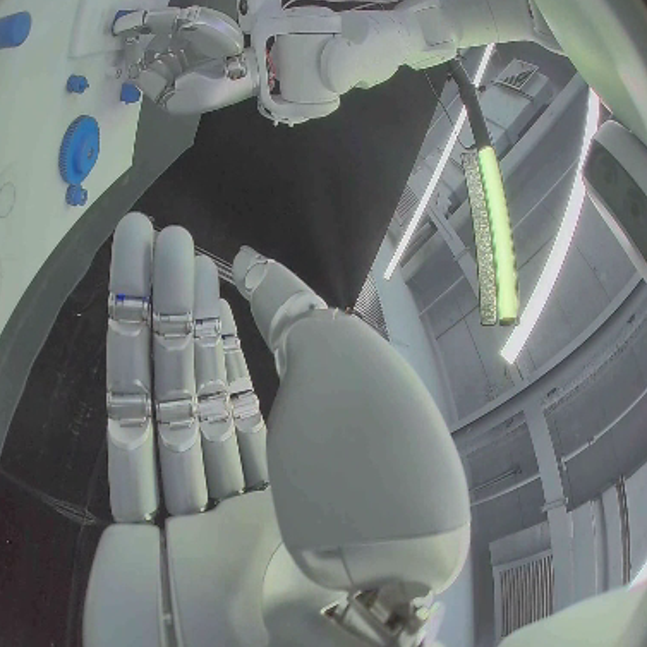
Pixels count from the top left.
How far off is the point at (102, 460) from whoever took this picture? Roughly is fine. 44 cm
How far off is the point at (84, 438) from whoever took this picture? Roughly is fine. 43 cm
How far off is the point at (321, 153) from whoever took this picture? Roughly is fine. 106 cm
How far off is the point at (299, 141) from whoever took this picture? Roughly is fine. 99 cm
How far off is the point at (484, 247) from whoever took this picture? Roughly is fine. 52 cm
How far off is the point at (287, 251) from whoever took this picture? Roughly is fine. 121 cm
